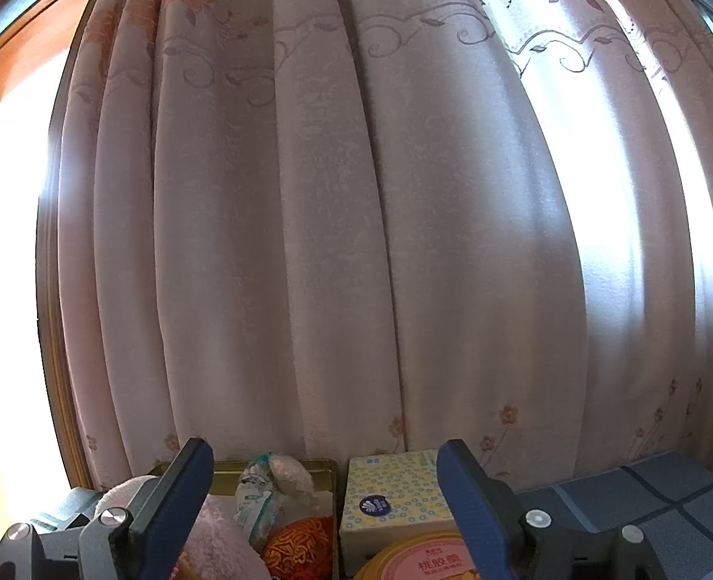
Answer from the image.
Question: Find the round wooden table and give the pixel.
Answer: The camera can't see the round wooden table from here.

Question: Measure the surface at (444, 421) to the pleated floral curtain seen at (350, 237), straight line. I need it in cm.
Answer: roughly 19.6 centimeters

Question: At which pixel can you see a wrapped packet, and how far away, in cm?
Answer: (258, 500), 23.2 centimeters

